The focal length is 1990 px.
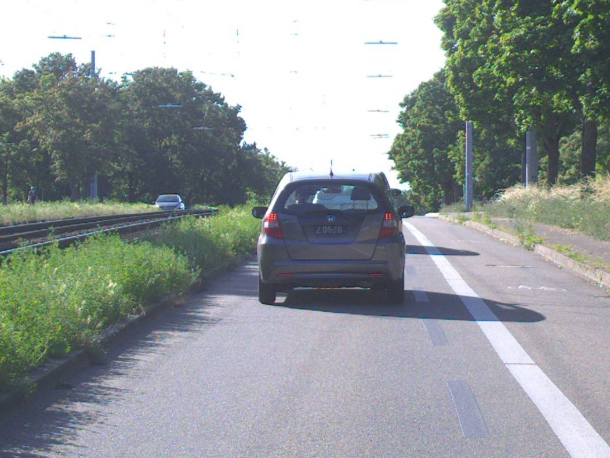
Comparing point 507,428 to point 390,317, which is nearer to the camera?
point 507,428

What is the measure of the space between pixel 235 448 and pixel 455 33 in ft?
201

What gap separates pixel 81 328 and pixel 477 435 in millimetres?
4797

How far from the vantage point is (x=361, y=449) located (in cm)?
1084

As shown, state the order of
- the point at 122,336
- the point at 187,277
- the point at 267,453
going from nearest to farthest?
the point at 267,453 < the point at 122,336 < the point at 187,277

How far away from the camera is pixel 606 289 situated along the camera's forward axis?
1037 inches

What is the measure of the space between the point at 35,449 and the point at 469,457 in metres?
2.40

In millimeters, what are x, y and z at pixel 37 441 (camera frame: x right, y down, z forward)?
(-1495, 1180, 11230)

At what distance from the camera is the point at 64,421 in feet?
39.8

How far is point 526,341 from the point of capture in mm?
17813

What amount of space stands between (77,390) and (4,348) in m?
1.69

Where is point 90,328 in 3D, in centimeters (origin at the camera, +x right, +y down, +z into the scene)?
(-168, 78, 1571)

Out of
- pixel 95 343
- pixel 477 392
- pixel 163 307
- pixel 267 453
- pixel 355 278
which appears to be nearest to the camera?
pixel 267 453

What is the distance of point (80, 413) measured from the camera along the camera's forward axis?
40.9 ft

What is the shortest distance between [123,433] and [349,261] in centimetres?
1016

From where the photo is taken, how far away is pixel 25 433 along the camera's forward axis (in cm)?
1149

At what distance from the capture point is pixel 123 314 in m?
17.7

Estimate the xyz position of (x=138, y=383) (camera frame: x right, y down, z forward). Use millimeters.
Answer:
(-1179, 1086, 14152)

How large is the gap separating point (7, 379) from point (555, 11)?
116 feet

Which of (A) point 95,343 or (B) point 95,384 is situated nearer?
(B) point 95,384

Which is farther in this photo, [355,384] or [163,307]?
[163,307]

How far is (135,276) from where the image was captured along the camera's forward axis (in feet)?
63.7

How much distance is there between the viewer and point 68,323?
14.8m
